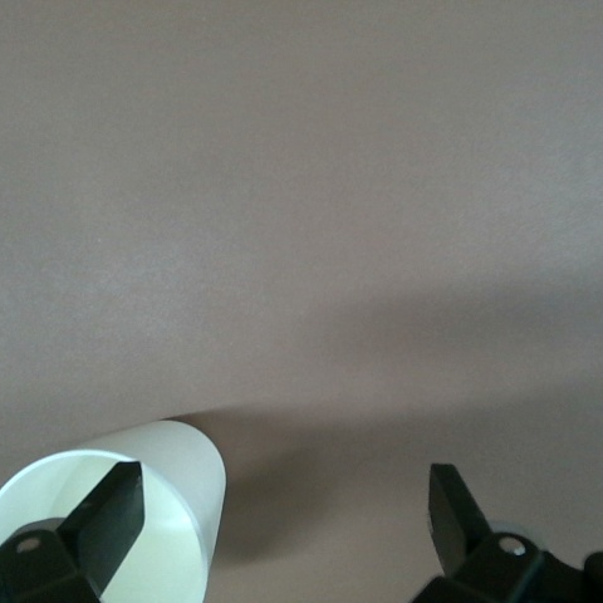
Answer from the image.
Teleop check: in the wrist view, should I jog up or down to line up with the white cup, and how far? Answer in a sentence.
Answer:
The up/down offset of the white cup from the tool axis, in the gripper frame, is 5.7 cm down.
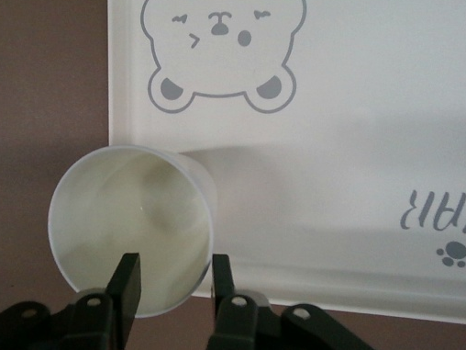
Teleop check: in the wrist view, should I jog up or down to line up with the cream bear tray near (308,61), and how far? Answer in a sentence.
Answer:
The up/down offset of the cream bear tray from the tool axis, in the gripper frame, is 11.2 cm up.
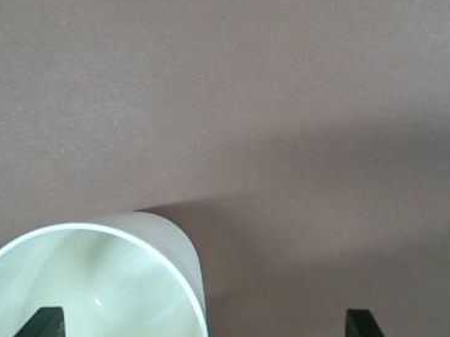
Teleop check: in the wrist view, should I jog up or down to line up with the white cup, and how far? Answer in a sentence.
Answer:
The up/down offset of the white cup from the tool axis, in the gripper frame, is 0.2 cm up.
